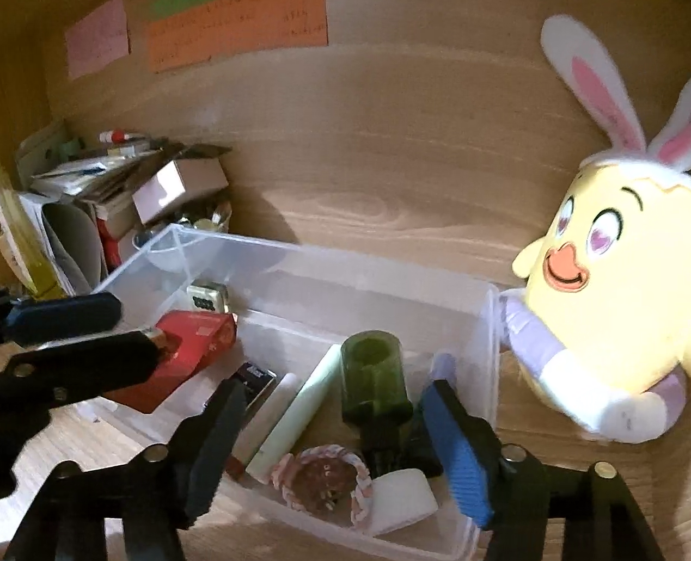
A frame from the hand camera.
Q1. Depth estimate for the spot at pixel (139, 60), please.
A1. It's roughly 26.3cm from the lens.

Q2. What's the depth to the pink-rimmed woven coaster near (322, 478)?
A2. Maybe 15.9cm.

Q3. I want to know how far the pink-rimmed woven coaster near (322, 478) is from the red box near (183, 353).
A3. 11.3cm

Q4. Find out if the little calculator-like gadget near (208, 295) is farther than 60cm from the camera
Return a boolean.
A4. False

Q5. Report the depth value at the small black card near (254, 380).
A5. About 21.4cm.

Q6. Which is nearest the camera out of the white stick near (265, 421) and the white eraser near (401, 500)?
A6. The white eraser is nearer.

